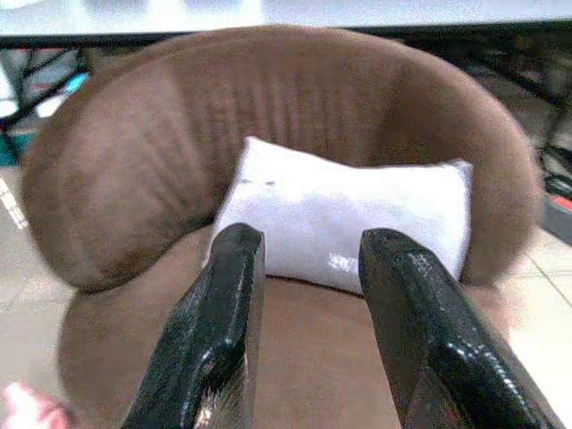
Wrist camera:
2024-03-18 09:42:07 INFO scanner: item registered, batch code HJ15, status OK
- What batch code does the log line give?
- The batch code is HJ15.
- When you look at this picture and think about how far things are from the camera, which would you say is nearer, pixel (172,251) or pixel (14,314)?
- Pixel (172,251) is closer to the camera.
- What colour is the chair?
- The chair is brown.
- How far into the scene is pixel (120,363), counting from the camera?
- Around 51.4 cm.
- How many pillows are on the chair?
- One pillow
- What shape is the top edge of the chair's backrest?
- Curved, like an arch
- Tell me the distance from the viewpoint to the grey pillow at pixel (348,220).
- It's about 53.0 cm away.
